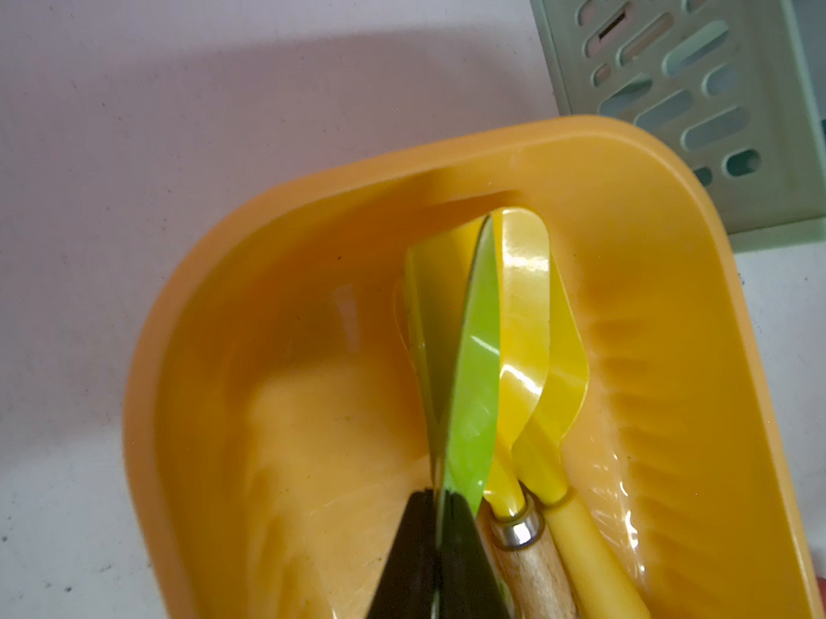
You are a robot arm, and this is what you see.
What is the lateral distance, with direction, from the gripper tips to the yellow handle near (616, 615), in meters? Lining my fingers up with the yellow handle near (616, 615) takes a sideways move of 0.068 m to the right.
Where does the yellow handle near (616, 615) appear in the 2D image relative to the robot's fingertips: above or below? The yellow handle near (616, 615) appears below the robot's fingertips in the 2D image.
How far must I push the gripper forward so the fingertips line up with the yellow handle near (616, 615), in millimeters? To be level with the yellow handle near (616, 615), the gripper must still advance 19 mm.
